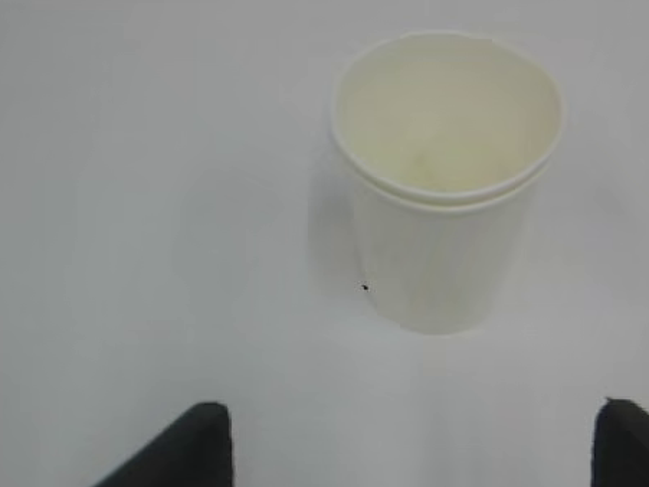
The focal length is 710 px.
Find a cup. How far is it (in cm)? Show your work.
Position in the image: (446, 120)
Endpoints: (374, 305), (476, 37)
Span in the image = √((476 - 374)² + (305 - 37)²) = 287 px
Actual span ≈ 9.9 cm
Depth = focal length × actual span / span in the image = 710 × 9.9 / 287 = 24.5 cm
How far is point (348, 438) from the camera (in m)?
0.232
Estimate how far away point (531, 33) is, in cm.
36.8
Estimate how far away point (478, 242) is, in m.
0.212
